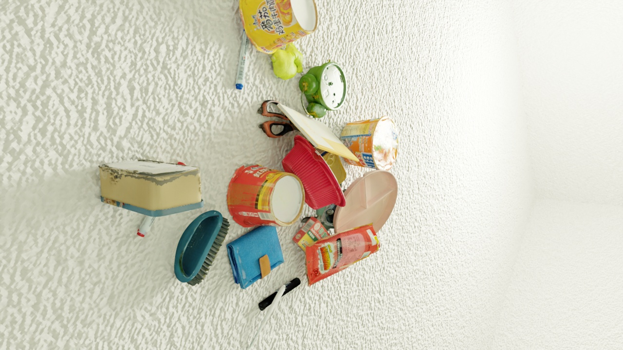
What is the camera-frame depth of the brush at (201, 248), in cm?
81.7
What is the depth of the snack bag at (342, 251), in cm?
111.7
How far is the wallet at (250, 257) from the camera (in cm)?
95.7
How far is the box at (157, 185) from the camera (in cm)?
66.2
